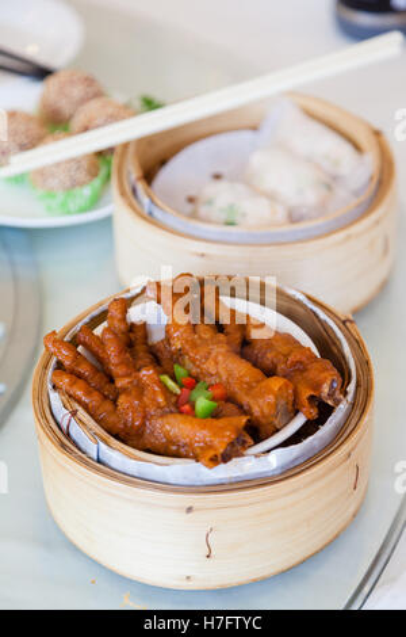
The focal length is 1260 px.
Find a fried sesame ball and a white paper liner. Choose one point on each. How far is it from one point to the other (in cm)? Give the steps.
Fried sesame ball: pixel (65, 171), depth ≈ 78.9 cm
White paper liner: pixel (237, 464), depth ≈ 54.9 cm
Offset across the image ≈ 18.6 cm
Depth offset = 78.9 − 54.9 = 24.0 cm
Total distance = √(offset across the image² + depth offset²) = √(18.6² + 24.0²) = 30.4 cm
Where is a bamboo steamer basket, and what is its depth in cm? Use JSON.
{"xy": [211, 511], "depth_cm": 54.7}
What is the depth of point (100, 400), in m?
0.580
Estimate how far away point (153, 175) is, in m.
0.818
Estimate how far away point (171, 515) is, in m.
0.549
